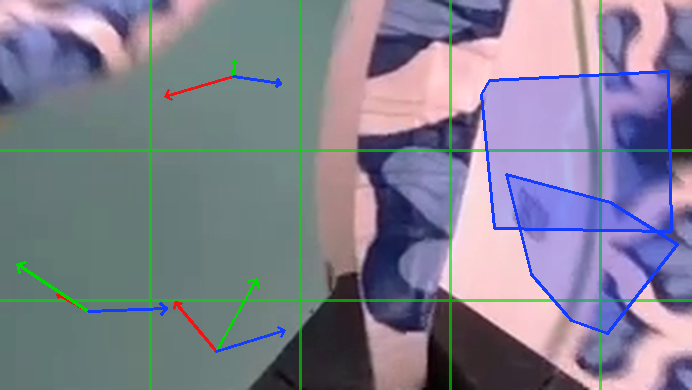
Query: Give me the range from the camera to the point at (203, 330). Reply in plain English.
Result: The point at (203, 330) sits about 43.2 centimetres away.
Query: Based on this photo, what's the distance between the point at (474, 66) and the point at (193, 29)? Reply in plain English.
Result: Roughly 38.6 centimetres in a straight line.
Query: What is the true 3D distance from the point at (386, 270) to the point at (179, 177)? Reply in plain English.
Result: Straight line: 35.9 centimetres.
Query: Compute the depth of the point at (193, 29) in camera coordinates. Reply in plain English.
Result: The camera is 45.5 centimetres from the point at (193, 29).
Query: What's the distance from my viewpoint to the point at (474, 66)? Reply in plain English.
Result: 9.5 centimetres, roughly.
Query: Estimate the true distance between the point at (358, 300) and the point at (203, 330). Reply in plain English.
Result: About 35.7 centimetres apart.
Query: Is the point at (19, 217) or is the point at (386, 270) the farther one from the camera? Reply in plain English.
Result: The more distant is the point at (19, 217).
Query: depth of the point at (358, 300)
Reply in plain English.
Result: It's roughly 9.1 centimetres from the lens.
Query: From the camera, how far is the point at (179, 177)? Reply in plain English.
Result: It's about 43.3 centimetres away.
